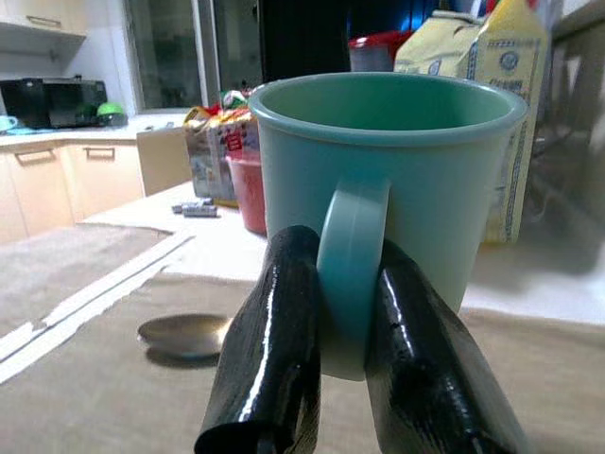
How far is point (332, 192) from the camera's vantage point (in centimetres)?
9.5

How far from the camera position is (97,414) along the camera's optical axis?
0.607 ft

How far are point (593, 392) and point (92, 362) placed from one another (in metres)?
0.268

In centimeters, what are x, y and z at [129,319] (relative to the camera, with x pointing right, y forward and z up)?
(-12.1, 26.8, -6.9)

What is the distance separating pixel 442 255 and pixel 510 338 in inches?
6.18

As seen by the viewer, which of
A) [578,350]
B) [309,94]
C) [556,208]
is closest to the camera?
[309,94]

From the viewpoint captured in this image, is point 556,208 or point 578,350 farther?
point 556,208

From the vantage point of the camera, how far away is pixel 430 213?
0.097m

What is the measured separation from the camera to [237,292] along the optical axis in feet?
0.982

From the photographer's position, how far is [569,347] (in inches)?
8.53

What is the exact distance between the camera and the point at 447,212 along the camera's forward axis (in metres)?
0.099

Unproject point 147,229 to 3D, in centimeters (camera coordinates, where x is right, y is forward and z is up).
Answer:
(-18.3, 45.5, -0.9)

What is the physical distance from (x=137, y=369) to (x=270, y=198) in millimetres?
156

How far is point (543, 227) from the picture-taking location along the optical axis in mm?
380

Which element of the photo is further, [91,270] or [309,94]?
[91,270]

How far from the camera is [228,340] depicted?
63 millimetres

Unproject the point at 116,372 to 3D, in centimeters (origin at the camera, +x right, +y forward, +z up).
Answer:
(-10.5, 21.5, -8.5)

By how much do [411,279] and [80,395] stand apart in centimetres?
20.4

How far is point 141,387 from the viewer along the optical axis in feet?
0.665

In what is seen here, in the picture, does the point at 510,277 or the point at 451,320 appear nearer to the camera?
the point at 451,320

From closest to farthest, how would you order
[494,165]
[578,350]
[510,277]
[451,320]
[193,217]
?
[451,320], [494,165], [578,350], [510,277], [193,217]

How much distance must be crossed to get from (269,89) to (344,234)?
8.0cm
